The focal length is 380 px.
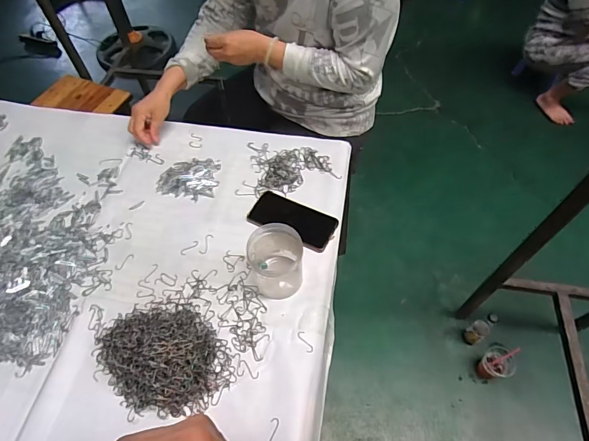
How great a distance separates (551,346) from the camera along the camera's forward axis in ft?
4.506

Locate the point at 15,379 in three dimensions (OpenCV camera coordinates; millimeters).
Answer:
(-447, 255, 606)

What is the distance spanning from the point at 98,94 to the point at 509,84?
202.6cm

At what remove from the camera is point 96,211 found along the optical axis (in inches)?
30.94

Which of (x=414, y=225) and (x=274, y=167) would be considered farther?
(x=414, y=225)

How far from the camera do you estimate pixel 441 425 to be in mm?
1246

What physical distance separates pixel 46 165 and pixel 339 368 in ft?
3.518

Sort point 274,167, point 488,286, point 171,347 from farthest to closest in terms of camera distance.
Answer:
1. point 488,286
2. point 274,167
3. point 171,347

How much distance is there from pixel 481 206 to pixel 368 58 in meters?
1.259

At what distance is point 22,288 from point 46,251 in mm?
78

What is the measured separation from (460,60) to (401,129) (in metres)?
0.686

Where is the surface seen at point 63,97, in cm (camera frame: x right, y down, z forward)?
(-78.1, -41.6, 128.1)

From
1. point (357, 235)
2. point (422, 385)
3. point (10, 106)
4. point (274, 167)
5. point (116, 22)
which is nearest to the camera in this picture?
point (274, 167)

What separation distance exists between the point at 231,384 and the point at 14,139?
80.3 cm

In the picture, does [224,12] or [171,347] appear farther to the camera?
[224,12]

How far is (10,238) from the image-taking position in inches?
29.05

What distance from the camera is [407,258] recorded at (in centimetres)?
154.0

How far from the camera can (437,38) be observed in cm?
224.9

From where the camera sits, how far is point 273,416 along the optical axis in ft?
1.849

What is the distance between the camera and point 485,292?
3.932 ft

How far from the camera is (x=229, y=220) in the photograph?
2.502 feet

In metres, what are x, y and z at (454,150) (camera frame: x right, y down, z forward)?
(0.776, -0.340, 1.834)

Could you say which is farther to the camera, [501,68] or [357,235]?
[501,68]
